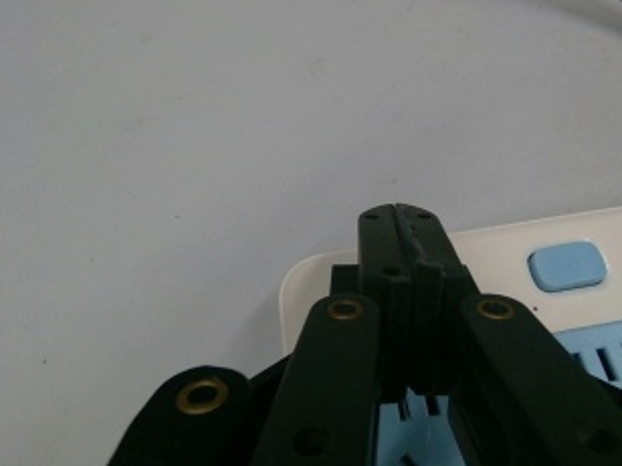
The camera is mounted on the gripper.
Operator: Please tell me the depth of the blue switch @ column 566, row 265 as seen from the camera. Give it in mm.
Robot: Depth: 111 millimeters.
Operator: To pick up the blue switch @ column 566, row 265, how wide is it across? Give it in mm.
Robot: Approximately 12 millimeters.
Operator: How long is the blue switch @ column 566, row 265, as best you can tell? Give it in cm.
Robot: I'd guess 2 centimeters.
